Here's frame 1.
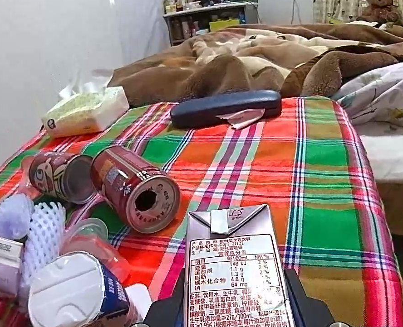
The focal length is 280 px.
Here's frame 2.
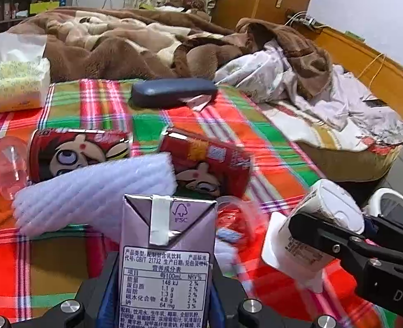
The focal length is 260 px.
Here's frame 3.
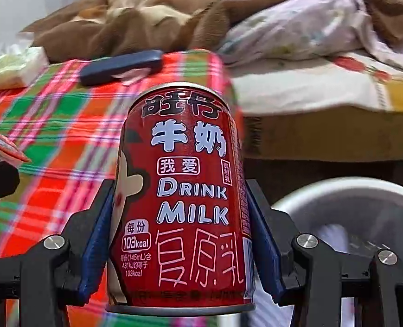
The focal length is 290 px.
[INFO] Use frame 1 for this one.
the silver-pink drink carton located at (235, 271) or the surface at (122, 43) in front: The silver-pink drink carton located at (235, 271).
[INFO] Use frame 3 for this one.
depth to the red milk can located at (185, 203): 0.084 m.
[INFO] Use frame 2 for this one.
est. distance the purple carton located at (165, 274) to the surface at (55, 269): 0.104 m.
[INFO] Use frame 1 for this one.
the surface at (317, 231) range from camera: 0.180 m.
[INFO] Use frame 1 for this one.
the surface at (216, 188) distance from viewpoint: 0.246 m.
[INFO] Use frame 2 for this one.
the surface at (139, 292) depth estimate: 0.081 m.
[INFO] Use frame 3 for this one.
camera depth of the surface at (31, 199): 0.275 m.
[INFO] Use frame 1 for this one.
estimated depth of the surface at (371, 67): 0.508 m.
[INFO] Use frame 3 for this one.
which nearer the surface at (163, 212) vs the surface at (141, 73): The surface at (163, 212).
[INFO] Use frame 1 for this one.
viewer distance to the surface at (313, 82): 0.493 m.
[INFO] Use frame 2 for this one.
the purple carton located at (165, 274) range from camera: 0.084 m.
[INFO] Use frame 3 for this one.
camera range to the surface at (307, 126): 0.579 m.
